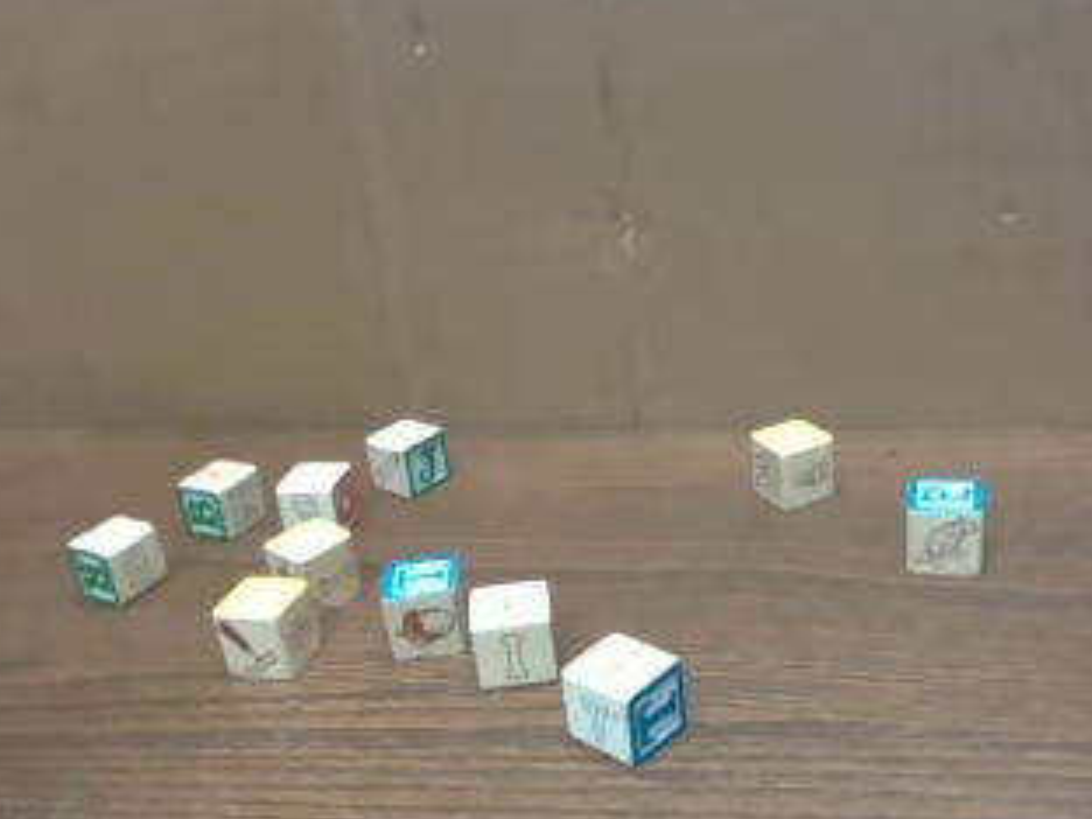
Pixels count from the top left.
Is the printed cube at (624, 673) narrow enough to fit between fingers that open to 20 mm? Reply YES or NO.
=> NO
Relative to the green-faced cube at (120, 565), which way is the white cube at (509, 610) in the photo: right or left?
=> Right
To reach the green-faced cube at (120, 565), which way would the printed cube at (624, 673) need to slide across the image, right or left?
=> Left
